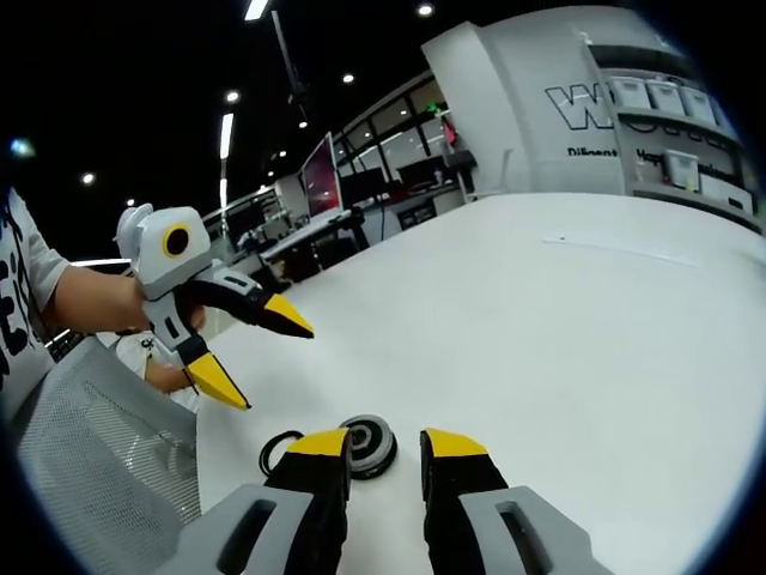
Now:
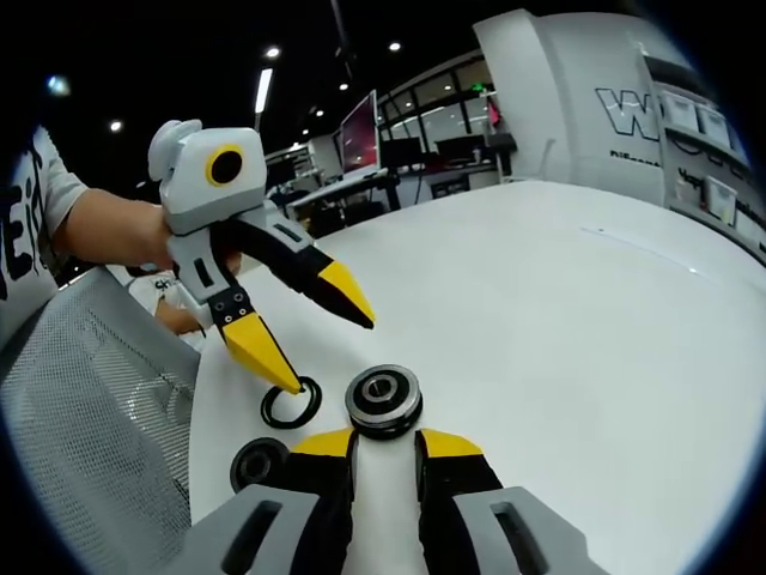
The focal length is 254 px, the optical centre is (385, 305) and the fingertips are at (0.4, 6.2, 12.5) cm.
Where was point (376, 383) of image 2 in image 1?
[354, 433]
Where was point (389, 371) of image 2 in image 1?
[364, 421]
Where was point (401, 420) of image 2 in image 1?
[378, 462]
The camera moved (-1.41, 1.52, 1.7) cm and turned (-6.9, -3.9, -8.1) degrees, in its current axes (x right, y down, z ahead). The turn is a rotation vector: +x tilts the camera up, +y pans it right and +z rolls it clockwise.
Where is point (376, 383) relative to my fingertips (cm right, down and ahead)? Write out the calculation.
Match in image 1: (354, 433)
Lens distortion: too large to triangulate
Depth ≈ 13.5 cm
Right of the camera ≈ -0.5 cm
Down from the camera ≈ 4.3 cm
Offset = (right, down, depth) − fingertips = (-0.5, 4.3, 13.5) − (0.4, 6.2, 12.5) = (-0.9, -1.9, 1.0) cm
Would closing now pinch that exact spot? no
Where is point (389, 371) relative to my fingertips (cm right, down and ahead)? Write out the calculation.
Match in image 1: (364, 421)
Lens distortion: too large to triangulate
Depth ≈ 14.1 cm
Right of the camera = (x − centre x) × depth ÷ focal length = (389 − 385) × 14.1 ÷ 254 = 0.2 cm
Down from the camera = (y − centre y) × depth ÷ focal length = (371 − 305) × 14.1 ÷ 254 = 3.7 cm
Offset = (right, down, depth) − fingertips = (0.2, 3.7, 14.1) − (0.4, 6.2, 12.5) = (-0.2, -2.5, 1.6) cm
Would closing now pinch that exact spot? no
